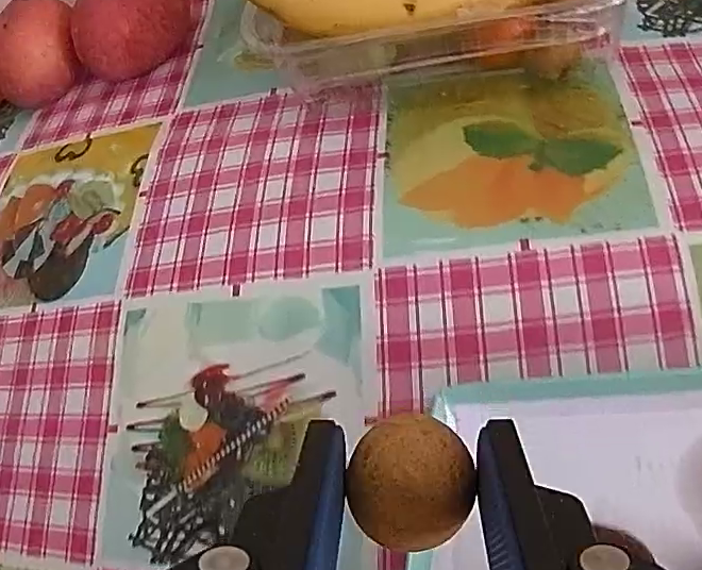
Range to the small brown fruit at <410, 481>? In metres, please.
0.111 m
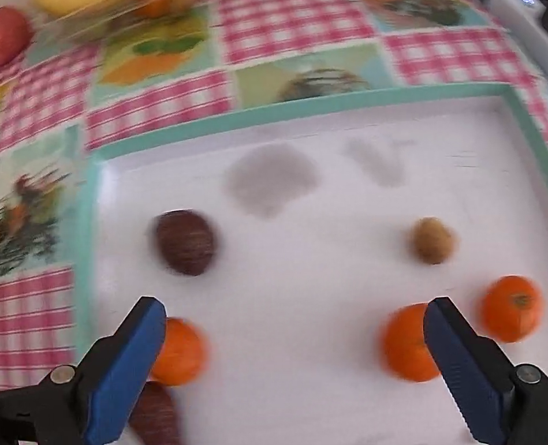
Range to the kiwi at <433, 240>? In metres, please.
0.170 m
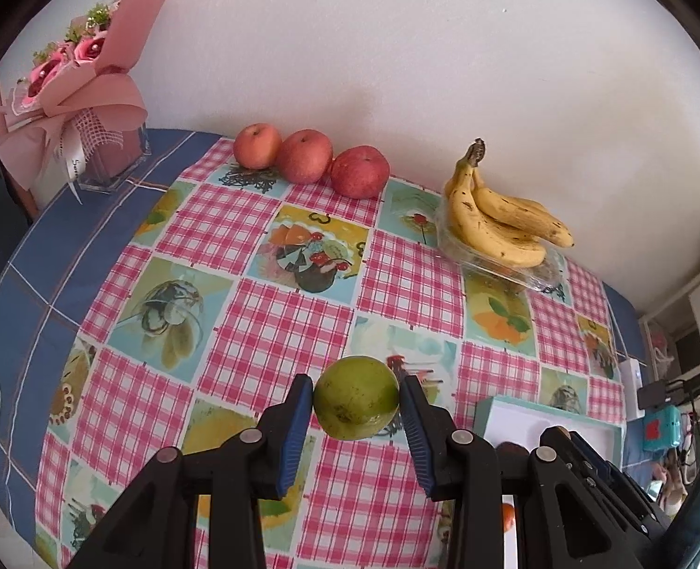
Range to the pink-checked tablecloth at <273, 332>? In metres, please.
0.265 m
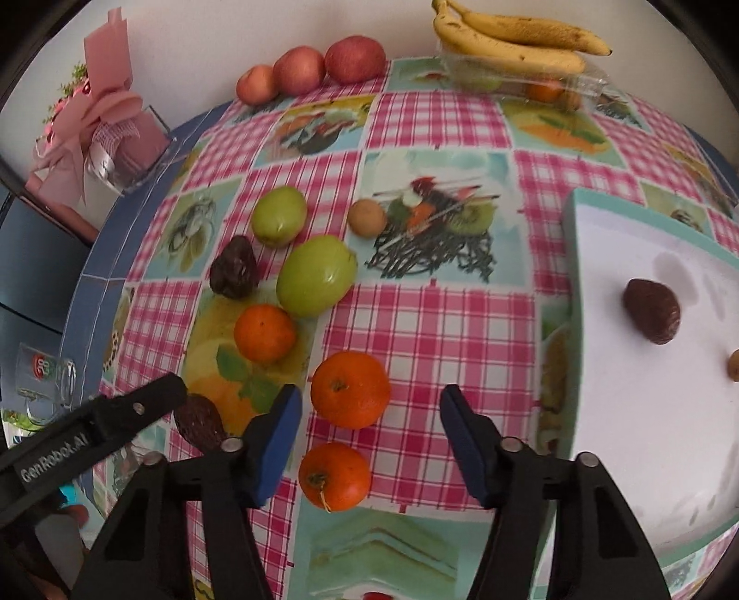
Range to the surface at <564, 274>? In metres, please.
0.143 m
